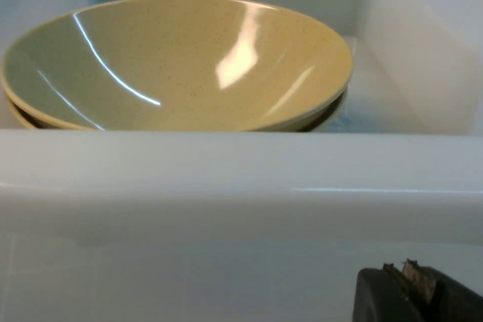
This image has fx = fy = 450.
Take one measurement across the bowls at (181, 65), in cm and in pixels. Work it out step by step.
Real span ≈ 21.6 cm
Opposite edges: (2, 65), (352, 65)
Span in the image = 352 - 2 = 350 px
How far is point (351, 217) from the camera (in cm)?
13.6
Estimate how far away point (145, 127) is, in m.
0.36
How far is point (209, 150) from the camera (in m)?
0.14
